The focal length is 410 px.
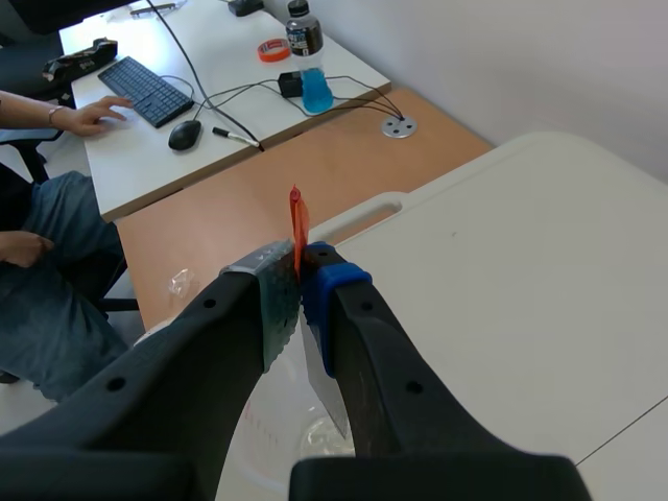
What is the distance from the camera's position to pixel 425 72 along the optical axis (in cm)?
85.9

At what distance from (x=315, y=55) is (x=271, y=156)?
0.224 m

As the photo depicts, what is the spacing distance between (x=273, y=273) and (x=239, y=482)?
25.1 cm

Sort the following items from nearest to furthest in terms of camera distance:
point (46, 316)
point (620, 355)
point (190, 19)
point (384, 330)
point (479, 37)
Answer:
1. point (384, 330)
2. point (620, 355)
3. point (479, 37)
4. point (46, 316)
5. point (190, 19)

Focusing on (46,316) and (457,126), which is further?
(46,316)

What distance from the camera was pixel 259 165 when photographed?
845 mm

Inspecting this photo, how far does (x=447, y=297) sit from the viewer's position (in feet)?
1.178

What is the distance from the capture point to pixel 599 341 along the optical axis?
31.7 cm

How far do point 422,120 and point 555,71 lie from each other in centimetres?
30.5

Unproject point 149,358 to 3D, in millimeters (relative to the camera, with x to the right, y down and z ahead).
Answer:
(-33, 19, 70)

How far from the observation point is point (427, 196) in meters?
0.433

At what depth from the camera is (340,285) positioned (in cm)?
10.1

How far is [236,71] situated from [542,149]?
0.877 meters

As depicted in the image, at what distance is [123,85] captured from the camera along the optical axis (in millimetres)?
1103

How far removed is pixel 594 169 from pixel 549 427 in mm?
277

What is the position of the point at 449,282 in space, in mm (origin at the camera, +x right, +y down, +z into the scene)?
(98, 30, 368)

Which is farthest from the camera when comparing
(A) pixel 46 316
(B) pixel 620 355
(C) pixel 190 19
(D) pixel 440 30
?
(C) pixel 190 19

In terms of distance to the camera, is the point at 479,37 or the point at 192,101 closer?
the point at 479,37

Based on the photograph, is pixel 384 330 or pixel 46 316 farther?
pixel 46 316

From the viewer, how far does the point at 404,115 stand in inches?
34.56

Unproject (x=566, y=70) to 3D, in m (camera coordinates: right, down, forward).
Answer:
(0.322, -0.254, 0.575)

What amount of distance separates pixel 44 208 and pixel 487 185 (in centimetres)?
109.1

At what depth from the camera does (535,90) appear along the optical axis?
63.7cm
